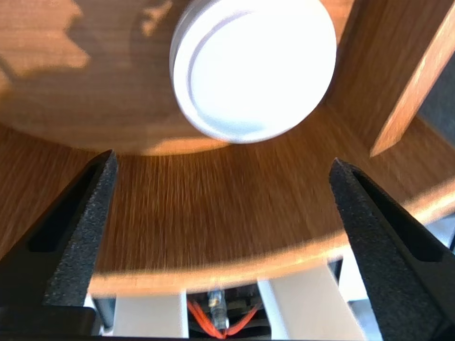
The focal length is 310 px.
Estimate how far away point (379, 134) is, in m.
0.16
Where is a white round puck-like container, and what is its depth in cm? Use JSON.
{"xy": [253, 50], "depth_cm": 13.3}
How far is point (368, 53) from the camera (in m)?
0.17
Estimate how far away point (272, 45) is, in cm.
13.2
